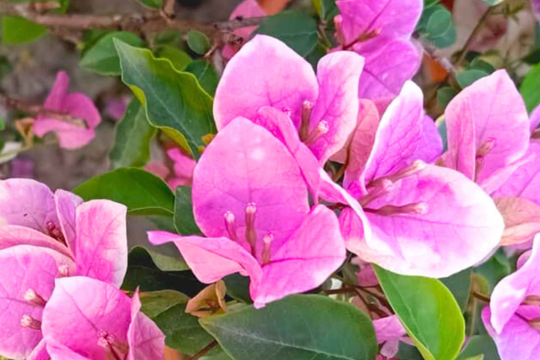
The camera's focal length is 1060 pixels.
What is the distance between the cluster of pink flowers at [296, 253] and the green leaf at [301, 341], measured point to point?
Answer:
2.5 centimeters
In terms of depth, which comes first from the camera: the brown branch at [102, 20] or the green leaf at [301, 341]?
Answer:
the green leaf
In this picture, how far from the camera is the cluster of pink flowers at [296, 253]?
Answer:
24.0 centimeters
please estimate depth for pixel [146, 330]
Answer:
25.6 centimeters
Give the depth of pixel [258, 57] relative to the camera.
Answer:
24.4 centimeters
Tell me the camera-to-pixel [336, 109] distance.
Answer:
24.8 centimeters
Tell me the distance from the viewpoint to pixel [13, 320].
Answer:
25.8 centimeters
